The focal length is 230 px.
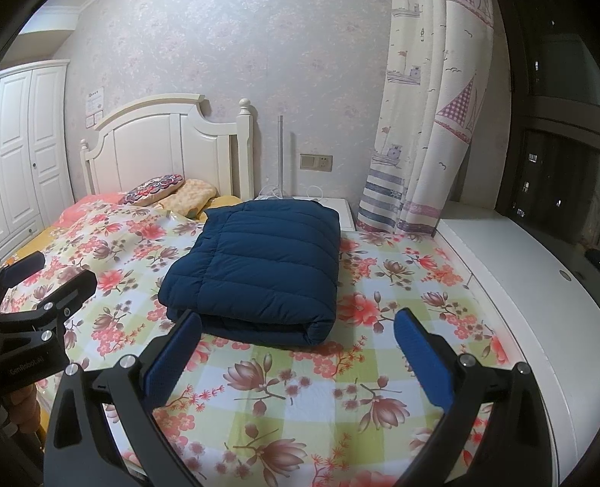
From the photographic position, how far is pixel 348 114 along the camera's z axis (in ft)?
3.55

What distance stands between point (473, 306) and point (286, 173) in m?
1.13

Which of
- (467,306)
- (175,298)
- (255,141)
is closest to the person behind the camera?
(175,298)

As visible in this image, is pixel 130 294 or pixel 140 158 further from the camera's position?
pixel 140 158

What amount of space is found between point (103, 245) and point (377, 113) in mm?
1299

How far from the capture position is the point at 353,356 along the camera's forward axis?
0.29 meters

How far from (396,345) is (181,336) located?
315 mm

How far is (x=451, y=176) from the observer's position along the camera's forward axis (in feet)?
1.63

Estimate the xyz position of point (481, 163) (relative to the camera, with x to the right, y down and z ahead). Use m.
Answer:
(0.692, -0.307, 0.663)

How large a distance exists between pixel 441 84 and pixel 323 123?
797 millimetres

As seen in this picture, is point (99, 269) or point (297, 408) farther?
point (99, 269)

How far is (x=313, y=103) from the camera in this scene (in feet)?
3.51

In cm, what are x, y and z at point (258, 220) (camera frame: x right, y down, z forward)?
(-7.2, -4.0, 40.1)

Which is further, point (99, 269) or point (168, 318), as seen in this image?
point (99, 269)

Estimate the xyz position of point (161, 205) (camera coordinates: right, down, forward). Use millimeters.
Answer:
(-662, -186, 982)

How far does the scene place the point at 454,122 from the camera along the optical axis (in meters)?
0.42

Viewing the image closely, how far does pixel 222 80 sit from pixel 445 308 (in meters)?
1.41

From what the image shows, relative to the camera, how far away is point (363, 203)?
102.6cm

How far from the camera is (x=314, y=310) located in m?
0.27

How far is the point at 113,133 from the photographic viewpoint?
1141 mm

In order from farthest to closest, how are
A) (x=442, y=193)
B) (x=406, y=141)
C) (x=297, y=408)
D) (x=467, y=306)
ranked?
(x=406, y=141), (x=442, y=193), (x=467, y=306), (x=297, y=408)

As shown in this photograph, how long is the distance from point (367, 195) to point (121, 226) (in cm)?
94.7

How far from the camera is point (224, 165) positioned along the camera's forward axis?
4.062ft
